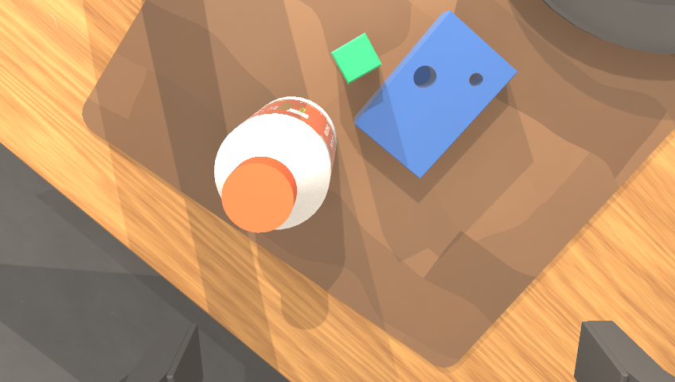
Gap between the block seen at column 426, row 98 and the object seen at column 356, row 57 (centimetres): 1.1 cm
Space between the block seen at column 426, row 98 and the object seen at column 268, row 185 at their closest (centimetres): 1.4 cm
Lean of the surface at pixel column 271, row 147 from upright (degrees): 30 degrees
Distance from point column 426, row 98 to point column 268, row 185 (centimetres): 12.8 cm
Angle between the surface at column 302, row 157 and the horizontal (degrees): 60 degrees
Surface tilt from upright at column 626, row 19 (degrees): 66 degrees
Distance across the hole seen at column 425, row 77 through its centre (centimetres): 1.3 cm
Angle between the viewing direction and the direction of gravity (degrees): 16 degrees
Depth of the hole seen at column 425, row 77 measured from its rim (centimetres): 2.6 cm
